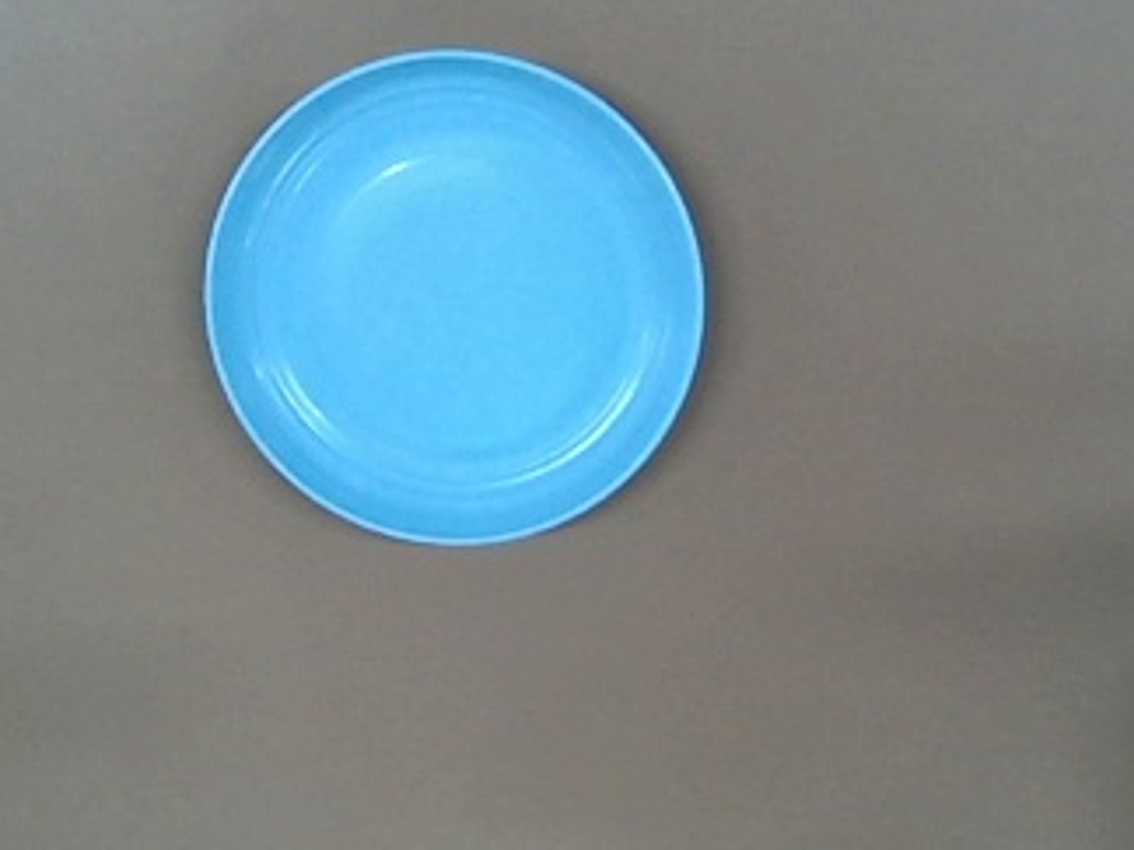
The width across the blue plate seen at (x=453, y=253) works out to 20.0 centimetres.
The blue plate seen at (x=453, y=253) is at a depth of 55.4 centimetres.
